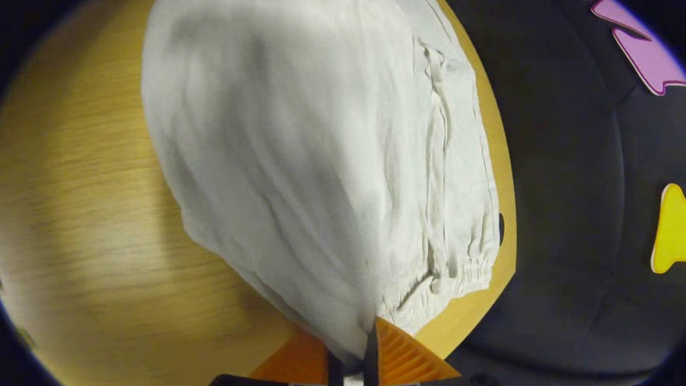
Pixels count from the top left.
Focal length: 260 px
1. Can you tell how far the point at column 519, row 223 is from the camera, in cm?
Close to 46.6cm.
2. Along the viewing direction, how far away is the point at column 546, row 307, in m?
Roughly 0.377m from the viewpoint.
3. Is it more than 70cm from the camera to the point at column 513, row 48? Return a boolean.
false
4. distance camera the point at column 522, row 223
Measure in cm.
Roughly 45.8cm.
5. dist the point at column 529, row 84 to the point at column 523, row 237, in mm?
Around 397mm.
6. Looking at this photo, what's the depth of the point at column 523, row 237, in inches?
18.0in or so.
